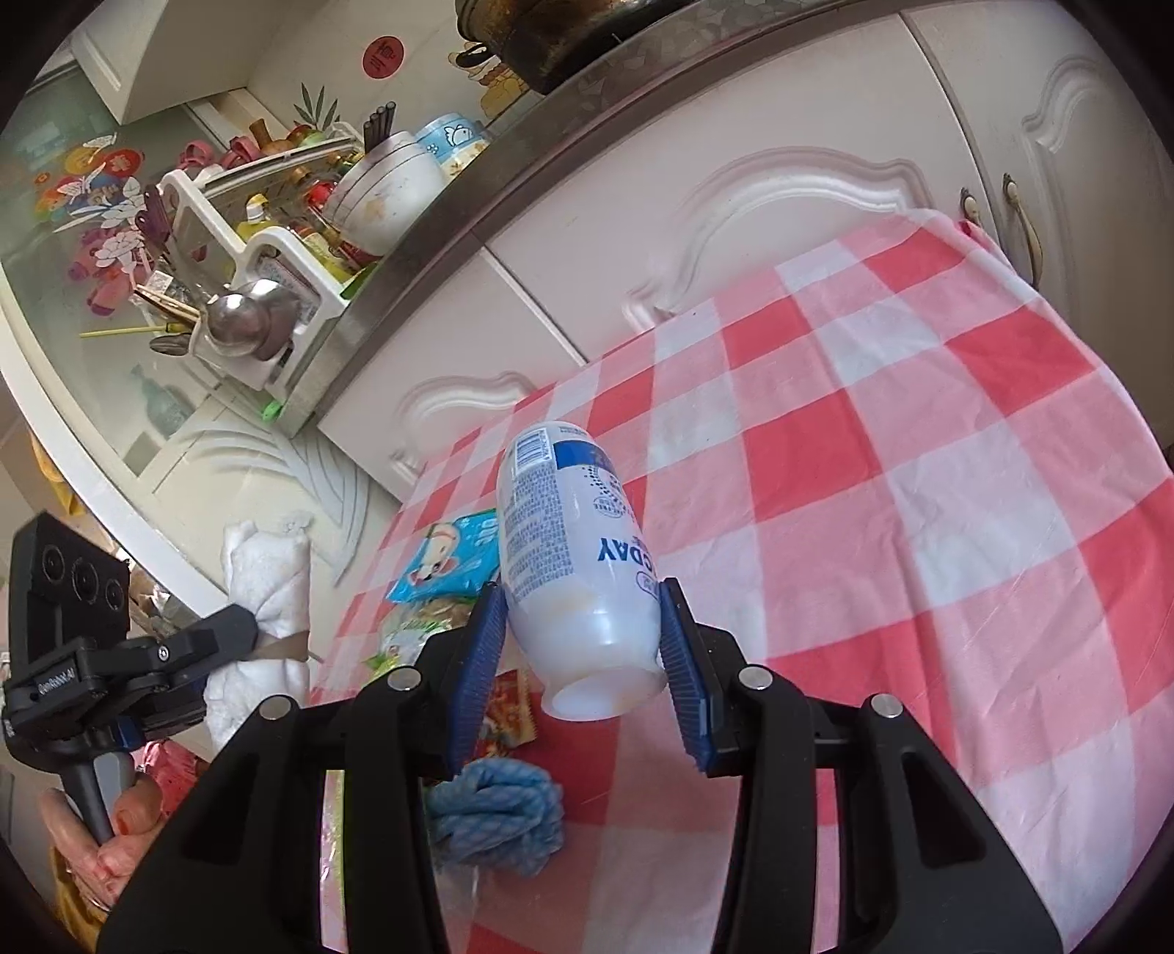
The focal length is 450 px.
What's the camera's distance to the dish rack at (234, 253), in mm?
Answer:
approximately 367 mm
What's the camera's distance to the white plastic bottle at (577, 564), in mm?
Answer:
approximately 102 mm
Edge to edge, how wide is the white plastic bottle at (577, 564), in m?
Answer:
approximately 0.037 m
